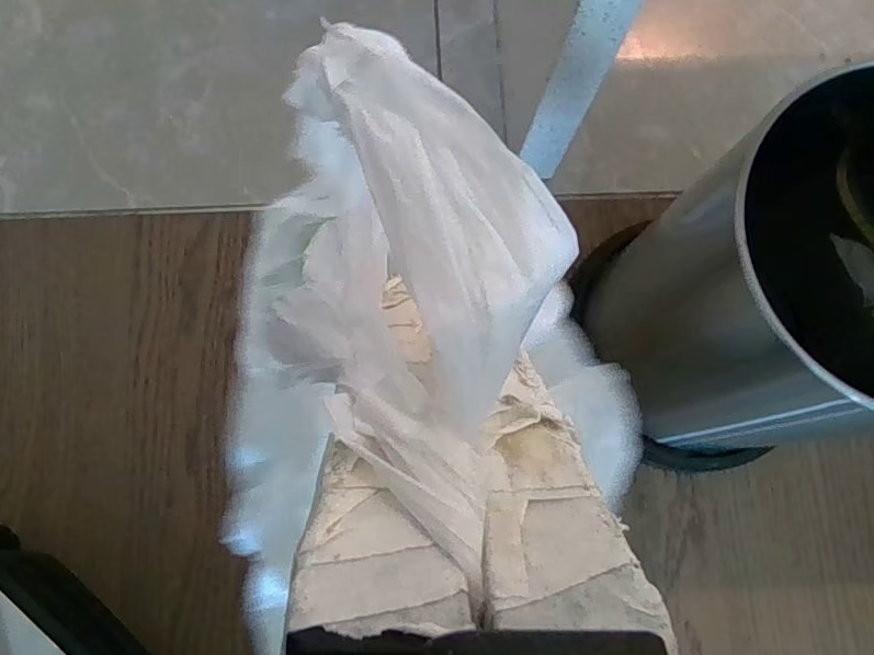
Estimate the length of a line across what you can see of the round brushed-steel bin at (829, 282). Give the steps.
Actual span ≈ 19.5 cm
Edge pixels: (812, 81), (843, 433)
Span in pixels = √((843 − 812)² + (433 − 81)²) = 353 px
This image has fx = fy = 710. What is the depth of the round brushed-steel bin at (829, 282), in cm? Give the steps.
Distance = focal length × actual span / span in pixels = 710 × 19.5 / 353 = 39.2 cm
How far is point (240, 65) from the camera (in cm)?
71.8
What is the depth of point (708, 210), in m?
0.393
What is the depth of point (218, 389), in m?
0.649
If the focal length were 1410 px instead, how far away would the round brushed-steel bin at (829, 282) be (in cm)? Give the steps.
Distance = focal length × actual span / span in pixels = 1410 × 19.5 / 353 = 77.9 cm
